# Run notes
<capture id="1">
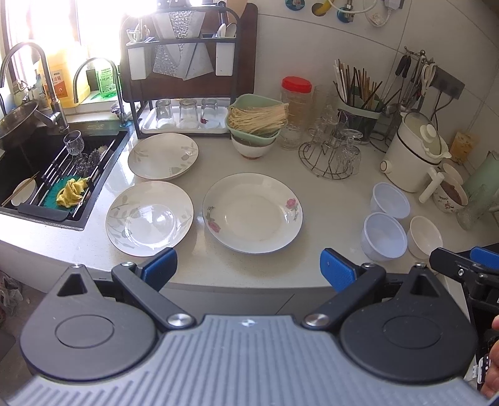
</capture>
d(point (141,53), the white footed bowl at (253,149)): 0.374 m
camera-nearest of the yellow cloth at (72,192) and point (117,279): point (117,279)
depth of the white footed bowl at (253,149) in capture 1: 0.550 m
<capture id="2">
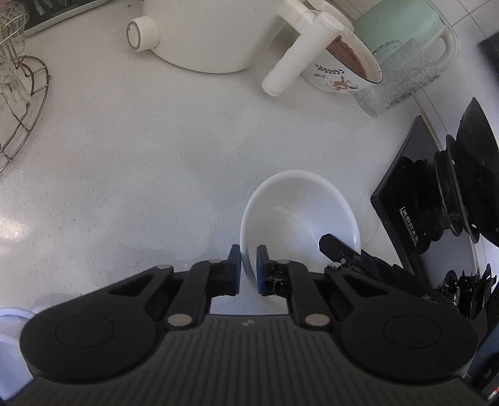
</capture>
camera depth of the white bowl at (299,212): 0.208 m
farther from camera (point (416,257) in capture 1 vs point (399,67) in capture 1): point (399,67) in capture 1
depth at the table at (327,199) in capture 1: 0.545 m
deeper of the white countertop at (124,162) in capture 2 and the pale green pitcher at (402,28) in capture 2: the pale green pitcher
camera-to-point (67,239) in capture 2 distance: 0.139 m
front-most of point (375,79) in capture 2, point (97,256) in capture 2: point (97,256) in capture 2
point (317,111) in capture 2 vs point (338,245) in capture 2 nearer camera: point (338,245) in capture 2
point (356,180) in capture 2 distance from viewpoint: 0.288 m
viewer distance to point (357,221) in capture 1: 0.510 m
